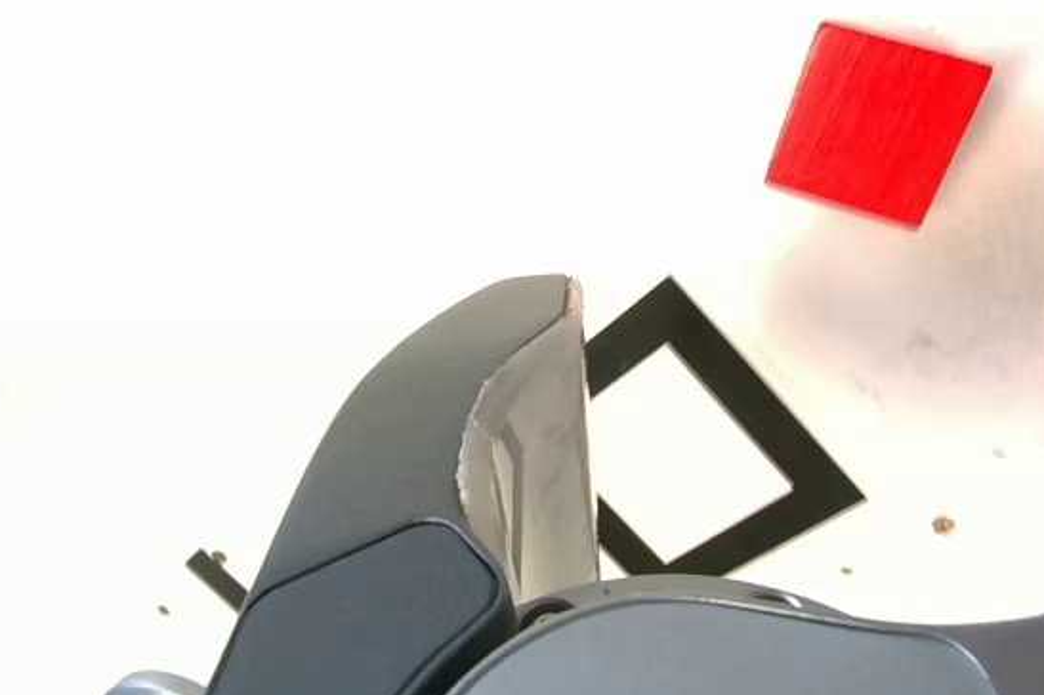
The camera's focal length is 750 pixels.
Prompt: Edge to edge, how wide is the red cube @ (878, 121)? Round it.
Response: about 0.04m

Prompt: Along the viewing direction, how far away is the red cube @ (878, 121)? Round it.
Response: about 0.18m

